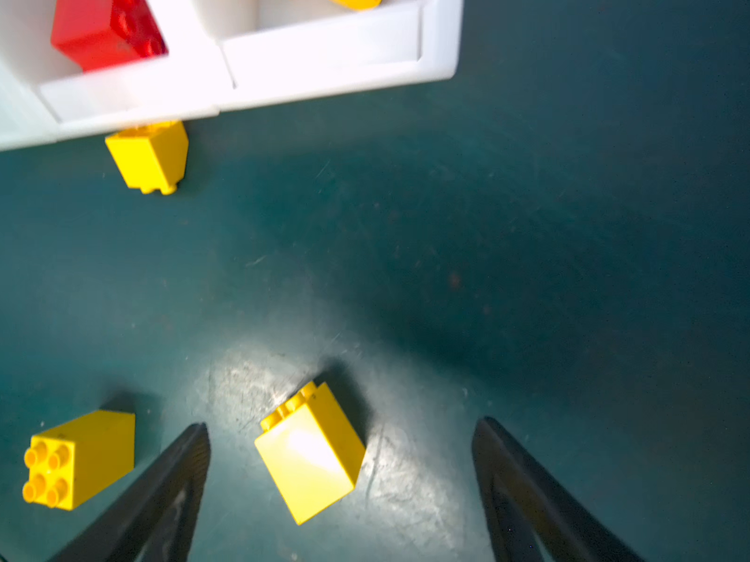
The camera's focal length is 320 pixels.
(1) If this photo were rotated a full 360 degrees, would the yellow brick seen at (147, 149) end up to the right or left of the yellow lego seen at (310, 446)?
(1) left
(2) right
Solution: (1) left
(2) If someone behind the camera can't find the yellow lego seen at (310, 446), should I say check to the left or right of the yellow brick seen at (147, 149)?
(1) right
(2) left
Solution: (1) right
(3) If the red plastic brick seen at (103, 32) were slid sideways to the nearer side edge of the photo, which edge would it reach, right or left?
(1) right
(2) left
Solution: (2) left
(4) Where, right or left, would the red plastic brick seen at (103, 32) be in a top-bottom flipped copy of the picture?
(1) left
(2) right
Solution: (1) left
(5) If each object's y is its pixel distance from the top edge of the image, which is nearer zero, the red plastic brick seen at (103, 32) or the yellow brick seen at (147, 149)?
(1) the red plastic brick
(2) the yellow brick
Solution: (1) the red plastic brick
